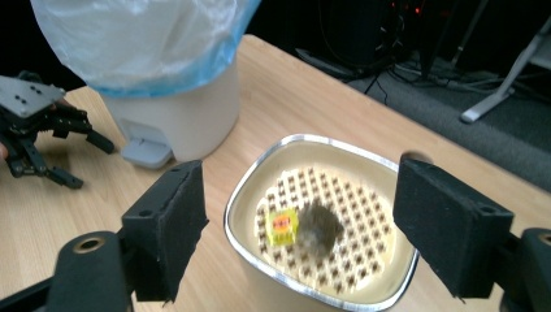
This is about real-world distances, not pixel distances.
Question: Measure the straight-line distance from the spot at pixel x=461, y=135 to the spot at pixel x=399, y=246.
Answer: 155.5 centimeters

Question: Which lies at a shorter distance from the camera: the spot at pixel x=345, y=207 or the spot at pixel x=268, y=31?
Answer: the spot at pixel x=345, y=207

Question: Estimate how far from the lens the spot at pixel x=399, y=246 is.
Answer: 21.6 centimeters

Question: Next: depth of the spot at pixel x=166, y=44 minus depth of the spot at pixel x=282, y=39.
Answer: -149.7 centimeters

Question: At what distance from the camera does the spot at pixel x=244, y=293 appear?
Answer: 29.8 centimeters

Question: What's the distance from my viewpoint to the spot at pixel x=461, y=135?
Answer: 148.0 centimeters

